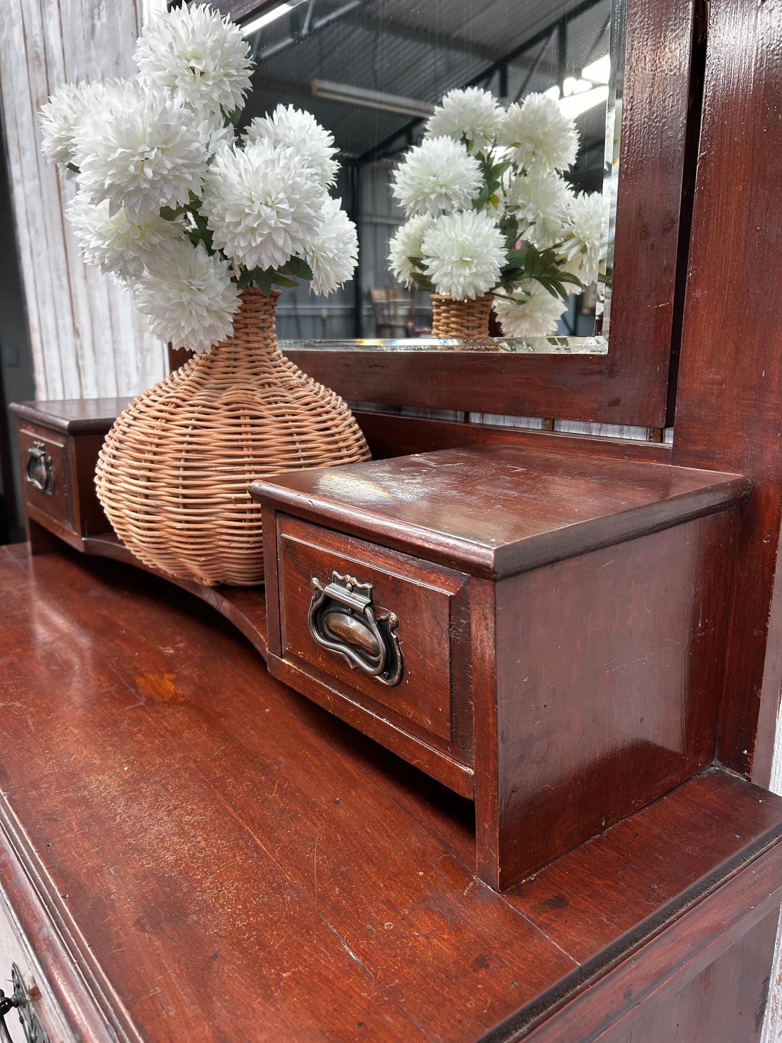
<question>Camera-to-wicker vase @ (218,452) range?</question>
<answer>88.9 cm</answer>
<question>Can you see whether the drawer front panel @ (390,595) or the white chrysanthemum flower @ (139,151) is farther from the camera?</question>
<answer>the white chrysanthemum flower</answer>
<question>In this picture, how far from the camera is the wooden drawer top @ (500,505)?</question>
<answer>69.4 cm</answer>
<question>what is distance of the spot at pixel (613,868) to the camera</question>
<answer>67.3 cm</answer>
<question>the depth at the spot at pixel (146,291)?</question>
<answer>89.9 cm</answer>
